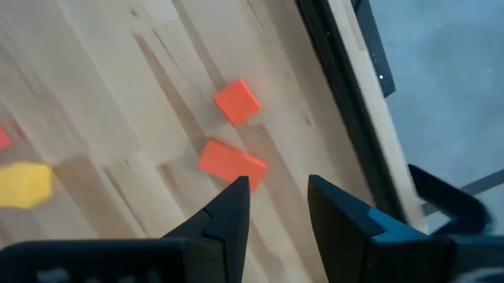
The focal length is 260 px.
Operator: An arrow drawn on the photo from the red-orange block at pixel (235, 101) to the yellow bar block at pixel (25, 176) points which way horizontally, right or left?
Robot: Left.
Operator: Swiping on a touchscreen showing this image from the yellow bar block at pixel (25, 176) straight over to the red-orange block at pixel (235, 101), would the swipe go right or left?
Robot: Right.
Operator: Reading the picture downward from its upper edge, which comes last, the yellow bar block at pixel (25, 176) or the red-orange block at pixel (235, 101)?
Robot: The yellow bar block.
Operator: After rotating the image 180 degrees, would the red-orange block at pixel (235, 101) be shown higher than the yellow bar block at pixel (25, 176)?
Robot: No.
